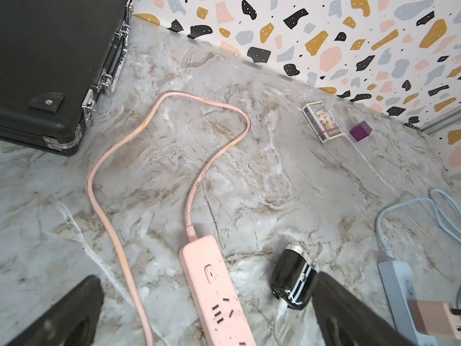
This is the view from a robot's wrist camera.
Does the distance from the fingertips to the pink power strip at x=226, y=328, in a straight line, come to more than 20 centimetres? Write 1 for yes and 0 for no.
Answer: 0
To put the white power strip at x=395, y=271 where the pink power strip at x=226, y=328 is, should it go right or left in the photo?
Answer: left
The pink power strip at x=226, y=328 stays put while the white power strip at x=395, y=271 is moved to it. Is that move closer to the camera or farther from the camera?
Answer: closer
The case at x=17, y=34 needs to end up where the white power strip at x=395, y=271 is; how far left/right, up/down and forward/back should it go by the camera's axes? (in cm)
Answer: right: 51.6, down: 29.7 and forward: 11.3
